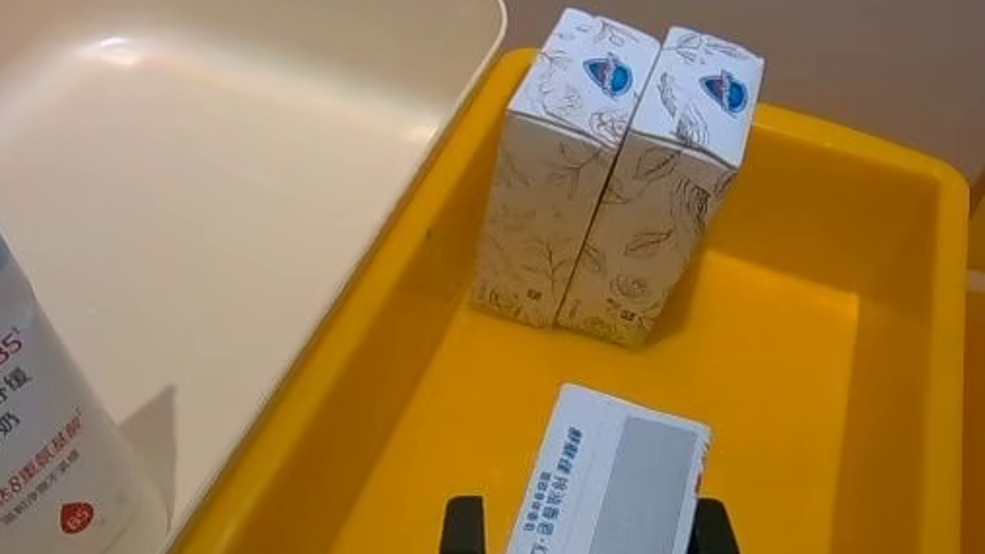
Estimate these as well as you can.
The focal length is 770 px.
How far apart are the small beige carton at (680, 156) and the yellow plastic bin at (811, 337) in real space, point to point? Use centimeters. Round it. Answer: ~13 cm
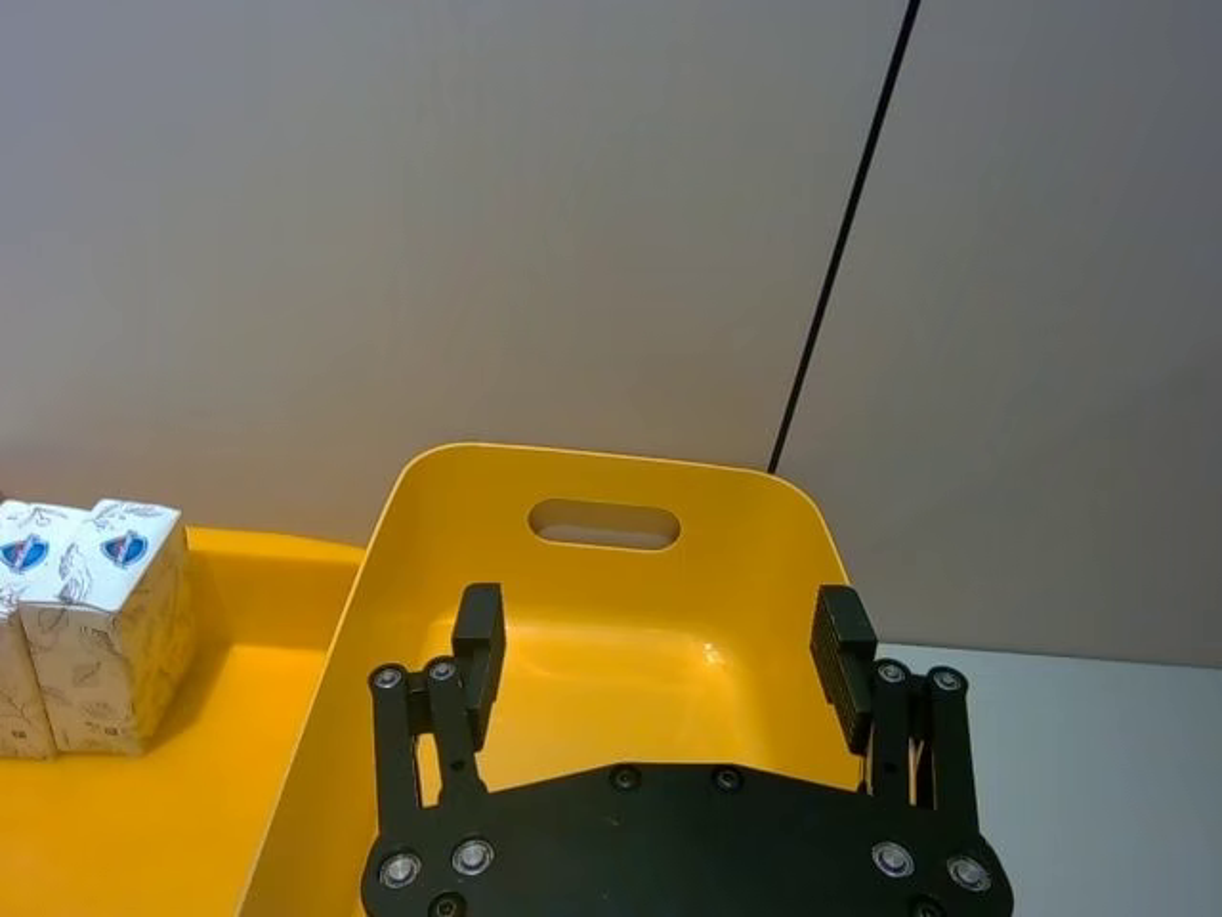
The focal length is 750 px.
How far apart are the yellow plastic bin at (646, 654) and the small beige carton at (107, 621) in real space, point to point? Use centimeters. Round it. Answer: ~26 cm
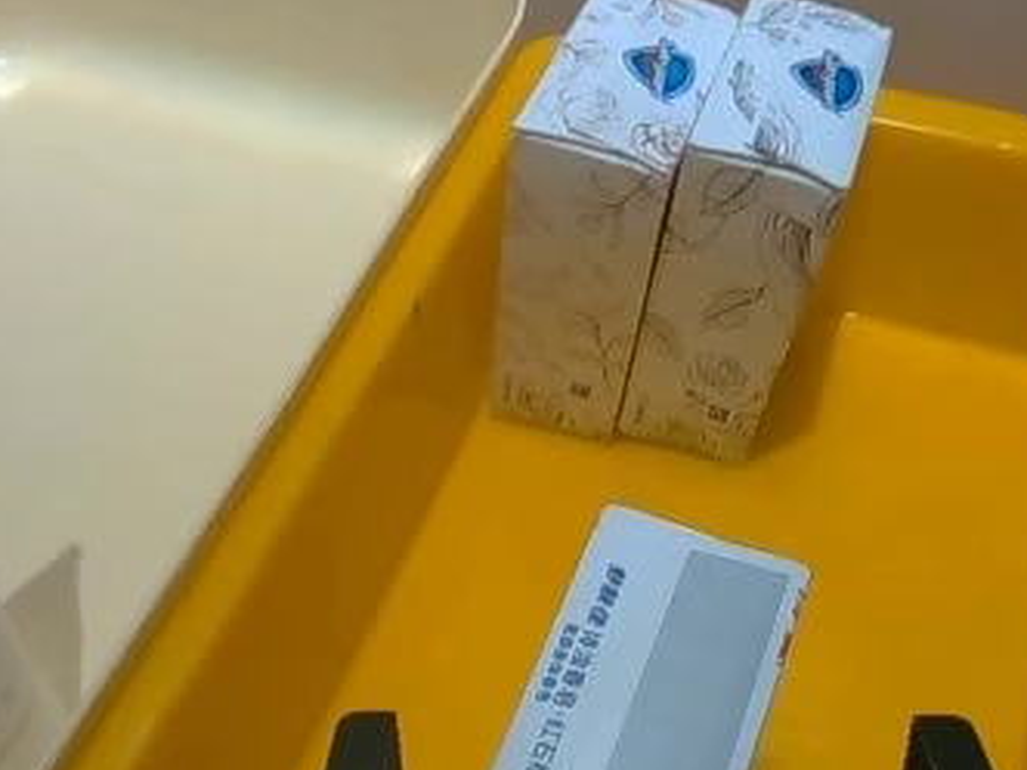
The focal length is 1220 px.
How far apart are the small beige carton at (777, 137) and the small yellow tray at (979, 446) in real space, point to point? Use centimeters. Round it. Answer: ~12 cm
